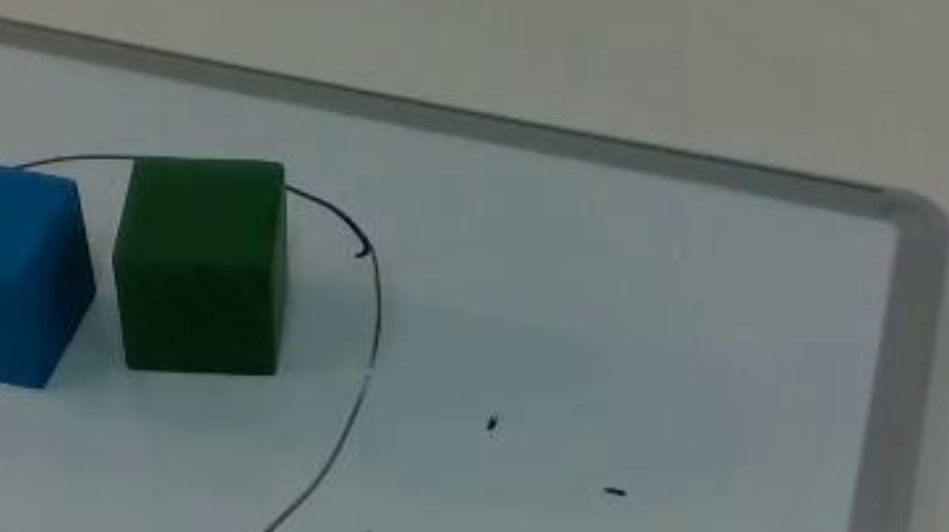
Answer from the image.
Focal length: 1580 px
Q: Which half, bottom or top, does the green cube seen at column 202, row 267 occupy after the frame is given a three-quarter turn anticlockwise?
Options: top | bottom
A: top
Q: Assuming x increases rightward, does the green cube seen at column 202, row 267 have a smaller x-coordinate than the image's centre pixel?
Options: no | yes
A: yes
